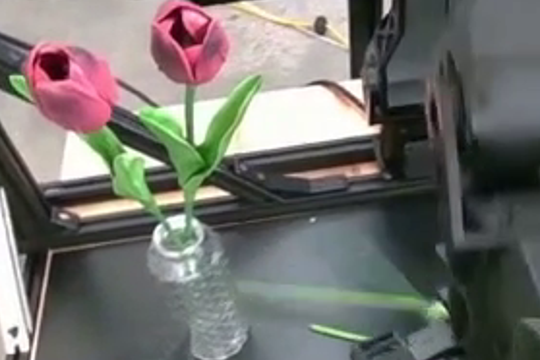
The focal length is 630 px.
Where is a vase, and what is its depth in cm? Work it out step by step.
Position in the image: (186, 258)
Edge pixels: (170, 302), (229, 272)
Apparent span = √((229 - 170)² + (302 - 272)²) = 66 px
Real span ≈ 4.6 cm
Distance = focal length × real span / apparent span = 630 × 4.6 / 66 = 43.9 cm
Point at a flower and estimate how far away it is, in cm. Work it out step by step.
Position in the image: (190, 43)
Edge pixels: (152, 27), (223, 62)
Apparent span = √((223 - 152)² + (62 - 27)²) = 79 px
Real span ≈ 3.3 cm
Distance = focal length × real span / apparent span = 630 × 3.3 / 79 = 26.3 cm
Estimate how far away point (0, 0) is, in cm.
252.4
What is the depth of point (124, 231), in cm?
59.3
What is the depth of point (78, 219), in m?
0.59
